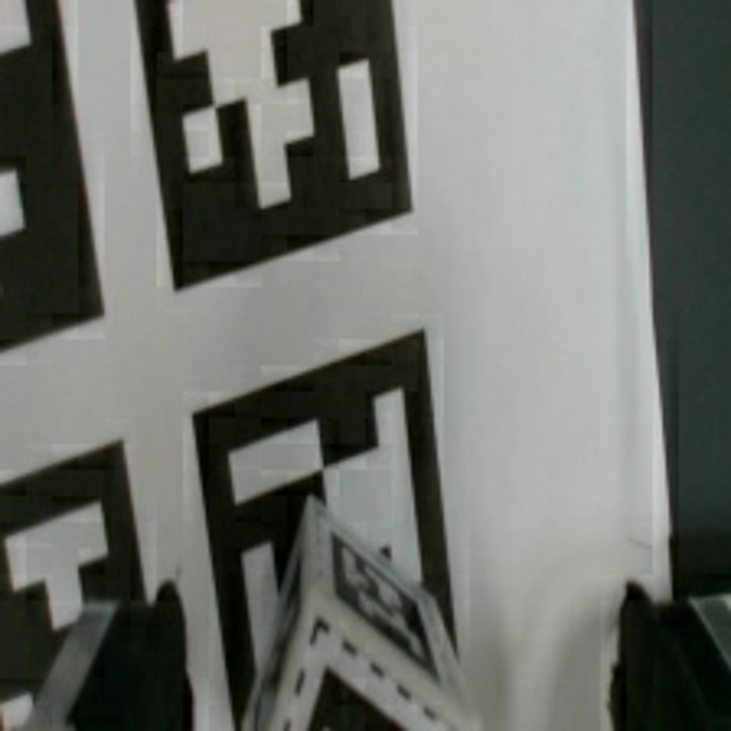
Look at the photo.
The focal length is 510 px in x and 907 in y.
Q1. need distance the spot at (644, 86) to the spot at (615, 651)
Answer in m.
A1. 0.070

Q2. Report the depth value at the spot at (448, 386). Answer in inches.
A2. 4.3

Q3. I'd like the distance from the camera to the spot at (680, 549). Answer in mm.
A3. 117

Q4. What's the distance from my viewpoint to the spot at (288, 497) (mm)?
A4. 106

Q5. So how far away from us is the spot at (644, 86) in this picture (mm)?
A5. 109

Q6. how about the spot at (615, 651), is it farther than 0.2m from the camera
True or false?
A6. false

